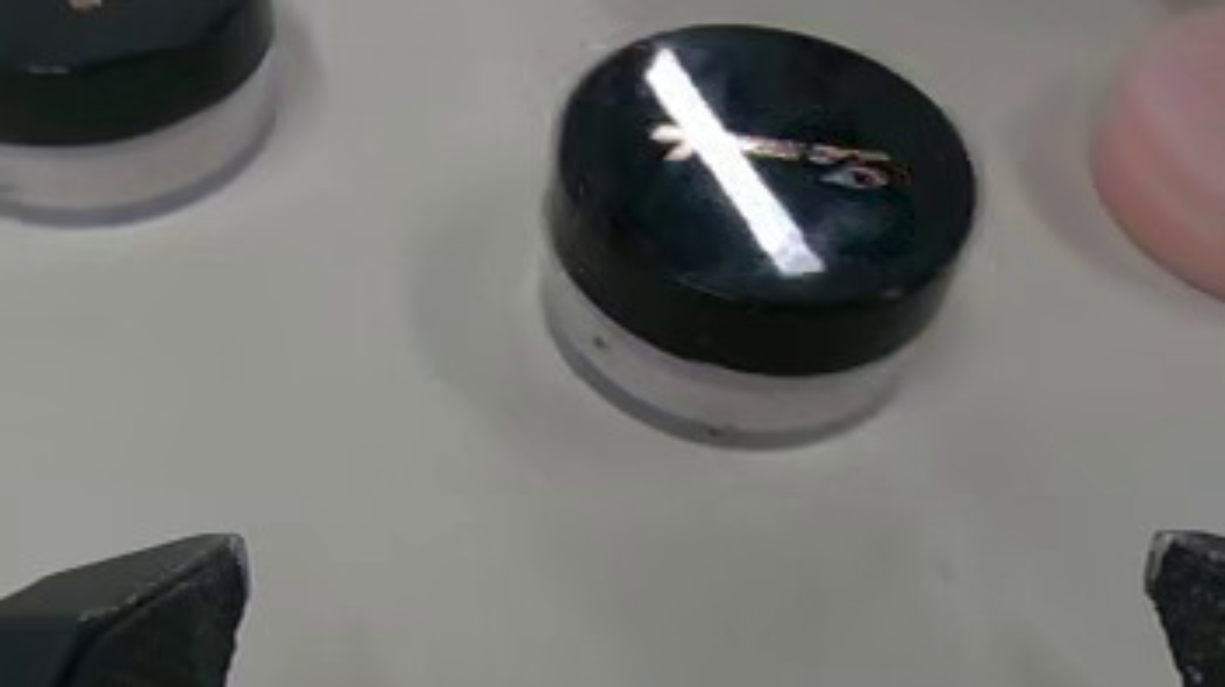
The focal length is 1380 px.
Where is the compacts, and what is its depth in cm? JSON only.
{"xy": [755, 224], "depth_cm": 15.9}
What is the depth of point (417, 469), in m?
0.167
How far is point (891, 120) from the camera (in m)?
0.172
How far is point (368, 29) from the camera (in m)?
0.221
